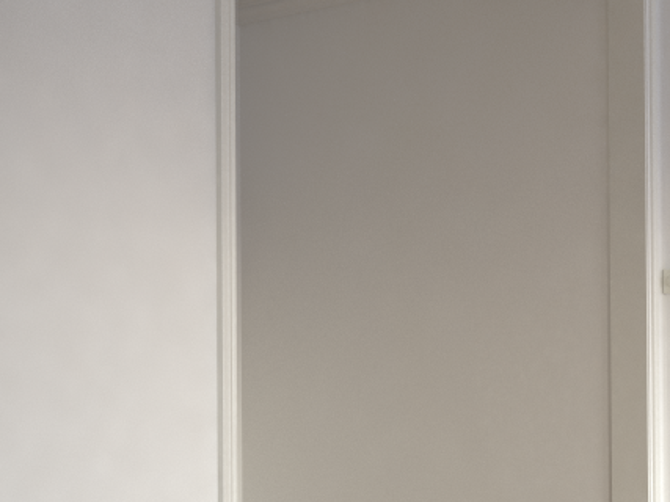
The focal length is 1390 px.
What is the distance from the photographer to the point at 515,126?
5.20m

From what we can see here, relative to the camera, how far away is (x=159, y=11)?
314cm

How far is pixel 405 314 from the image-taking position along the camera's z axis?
18.0 feet

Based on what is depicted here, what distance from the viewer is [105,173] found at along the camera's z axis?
300 cm

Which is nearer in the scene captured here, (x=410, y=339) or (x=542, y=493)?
(x=542, y=493)

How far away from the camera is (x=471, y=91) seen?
17.5ft

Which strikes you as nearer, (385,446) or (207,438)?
(207,438)

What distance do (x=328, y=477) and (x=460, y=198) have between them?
1.29 meters

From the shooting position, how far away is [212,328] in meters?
3.20

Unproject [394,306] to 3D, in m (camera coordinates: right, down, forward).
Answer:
(0.24, 0.22, 5.53)

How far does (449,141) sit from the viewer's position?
5.39 m

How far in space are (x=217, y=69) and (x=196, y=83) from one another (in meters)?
0.07

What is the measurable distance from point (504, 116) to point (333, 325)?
1148mm

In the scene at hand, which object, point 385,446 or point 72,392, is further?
point 385,446

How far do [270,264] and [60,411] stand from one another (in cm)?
313

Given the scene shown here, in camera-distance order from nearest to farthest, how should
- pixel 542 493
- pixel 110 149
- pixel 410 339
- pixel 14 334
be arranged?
pixel 14 334
pixel 110 149
pixel 542 493
pixel 410 339

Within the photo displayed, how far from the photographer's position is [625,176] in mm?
4867

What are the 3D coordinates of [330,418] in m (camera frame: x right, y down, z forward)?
(-0.02, 0.69, 5.71)

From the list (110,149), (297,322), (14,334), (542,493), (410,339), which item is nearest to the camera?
(14,334)

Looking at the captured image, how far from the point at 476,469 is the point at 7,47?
293cm

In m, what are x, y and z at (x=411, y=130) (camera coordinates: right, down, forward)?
(0.31, -0.47, 5.52)

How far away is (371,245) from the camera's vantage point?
562cm

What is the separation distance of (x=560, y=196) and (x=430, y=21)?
3.08ft
